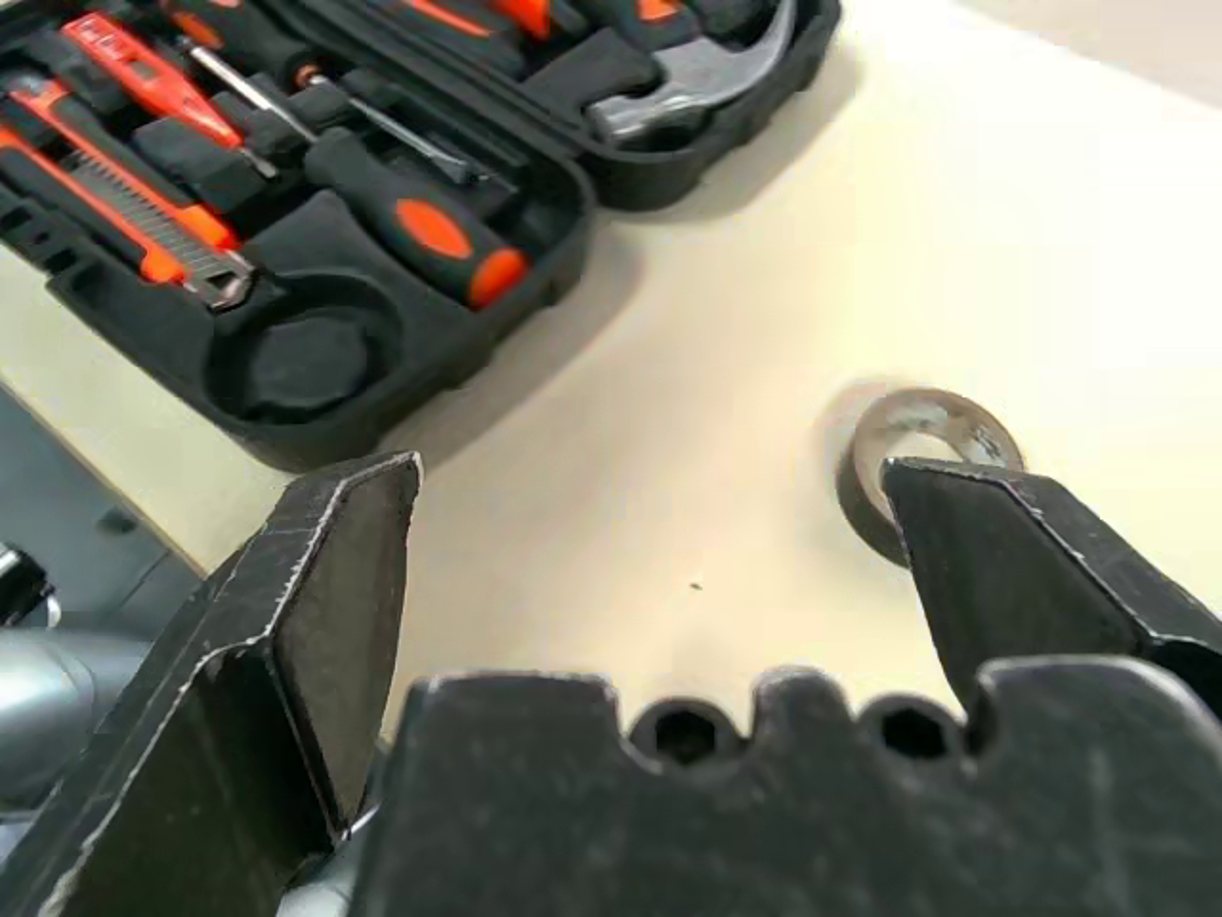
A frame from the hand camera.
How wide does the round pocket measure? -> roughly 2.3 in
